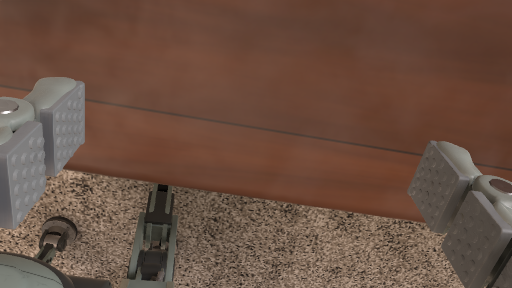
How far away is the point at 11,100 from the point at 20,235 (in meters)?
1.279

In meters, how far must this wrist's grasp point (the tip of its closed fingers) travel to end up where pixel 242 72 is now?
0.070

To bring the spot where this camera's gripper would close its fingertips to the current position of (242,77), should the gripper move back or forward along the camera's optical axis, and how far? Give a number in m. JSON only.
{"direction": "forward", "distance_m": 0.062}

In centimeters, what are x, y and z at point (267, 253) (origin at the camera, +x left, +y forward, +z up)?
(-3.3, 125.9, -31.9)

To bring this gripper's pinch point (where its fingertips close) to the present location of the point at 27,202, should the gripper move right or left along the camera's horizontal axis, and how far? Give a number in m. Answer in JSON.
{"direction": "left", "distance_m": 0.059}

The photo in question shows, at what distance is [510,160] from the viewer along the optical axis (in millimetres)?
237

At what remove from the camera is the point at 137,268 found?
687 mm

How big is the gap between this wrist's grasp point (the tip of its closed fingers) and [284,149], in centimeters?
8.4

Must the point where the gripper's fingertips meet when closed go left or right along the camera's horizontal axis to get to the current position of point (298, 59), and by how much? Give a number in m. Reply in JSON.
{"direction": "right", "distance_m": 0.020}

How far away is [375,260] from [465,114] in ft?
3.742

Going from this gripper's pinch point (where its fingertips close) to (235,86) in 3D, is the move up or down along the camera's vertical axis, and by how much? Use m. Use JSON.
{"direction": "up", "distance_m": 0.027}

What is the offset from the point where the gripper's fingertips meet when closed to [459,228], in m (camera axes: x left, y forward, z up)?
(-0.059, -0.024, -0.026)

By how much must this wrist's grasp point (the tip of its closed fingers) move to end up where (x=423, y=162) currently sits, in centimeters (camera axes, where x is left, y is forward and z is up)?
(-5.8, 0.1, -0.8)

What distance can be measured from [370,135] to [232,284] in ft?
3.866

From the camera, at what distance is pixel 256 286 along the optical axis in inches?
52.05

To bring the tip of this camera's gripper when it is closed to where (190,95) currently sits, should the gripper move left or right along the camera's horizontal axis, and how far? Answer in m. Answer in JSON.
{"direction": "left", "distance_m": 0.033}

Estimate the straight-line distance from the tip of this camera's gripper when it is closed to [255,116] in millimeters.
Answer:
74

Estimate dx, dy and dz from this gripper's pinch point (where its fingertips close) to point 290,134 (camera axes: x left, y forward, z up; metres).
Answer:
(-0.018, 0.078, 0.004)

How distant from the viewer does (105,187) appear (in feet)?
3.743

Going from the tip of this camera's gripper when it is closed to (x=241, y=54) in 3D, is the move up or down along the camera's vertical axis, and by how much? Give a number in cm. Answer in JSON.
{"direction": "up", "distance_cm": 4.1}
